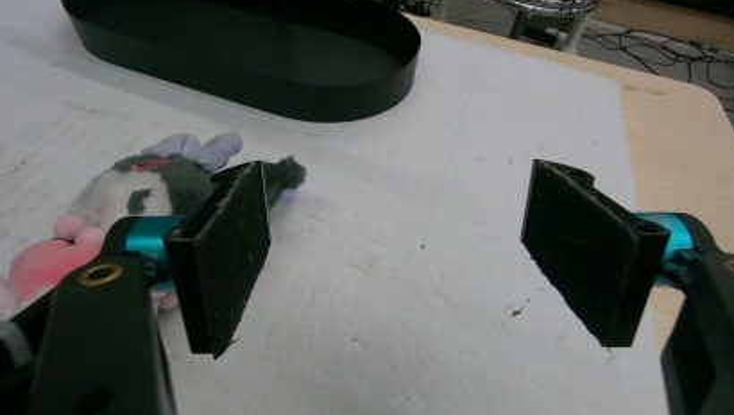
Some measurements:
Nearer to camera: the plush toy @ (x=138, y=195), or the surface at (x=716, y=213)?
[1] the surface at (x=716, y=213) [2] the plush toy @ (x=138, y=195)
[2]
